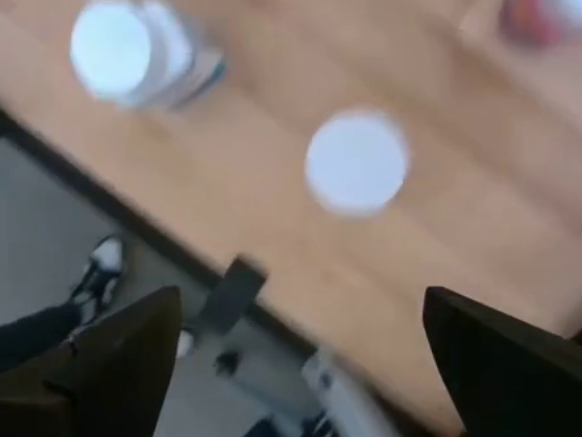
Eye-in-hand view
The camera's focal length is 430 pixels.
**If you pan a magnifier upward starting at the photo's bottom edge, which of the white cap near [358, 152] or the small white bottle near [145, 59] does it pass over first?**
the white cap

**Suppose the white cap near [358, 152] slid a tiny bit left within the picture. Would its on-screen distance from the small white bottle near [145, 59] grow?**
no

**With x counting up from the image's left edge, would assigning the white cap near [358, 152]'s x to the small white bottle near [145, 59] by mistake give an x that is too large or too small?**
too large

